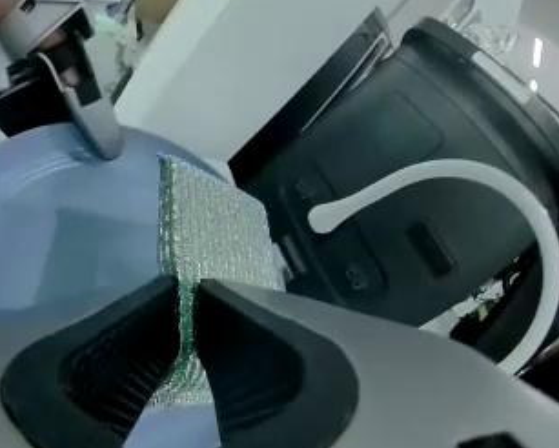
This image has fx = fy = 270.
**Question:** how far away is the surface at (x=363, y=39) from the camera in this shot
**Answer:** I'd estimate 31.8 in.

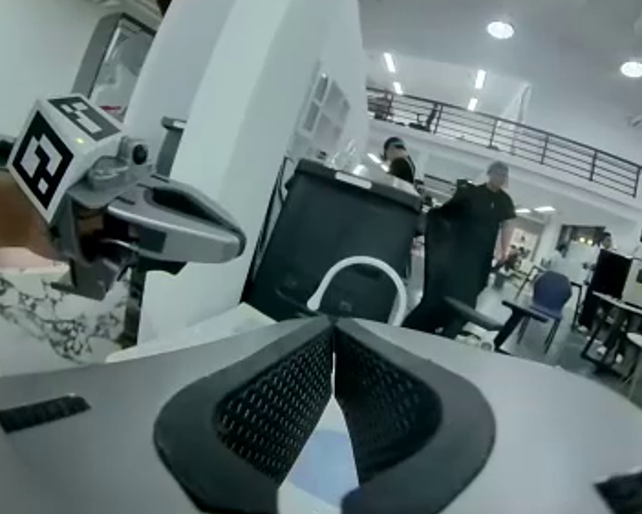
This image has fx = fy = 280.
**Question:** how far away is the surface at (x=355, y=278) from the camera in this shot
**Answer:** I'd estimate 40.7 in.

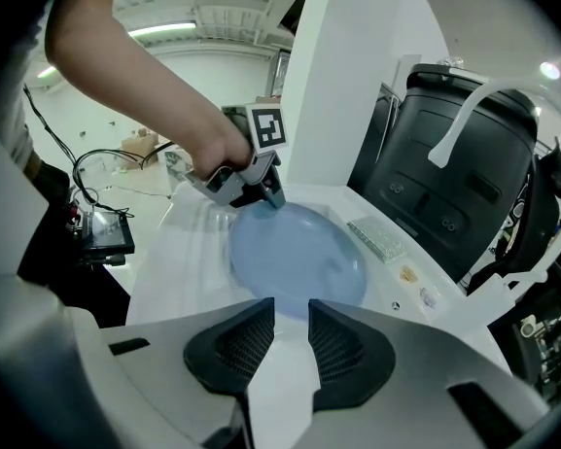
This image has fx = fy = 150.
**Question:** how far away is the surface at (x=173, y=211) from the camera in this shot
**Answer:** I'd estimate 9.4 in.

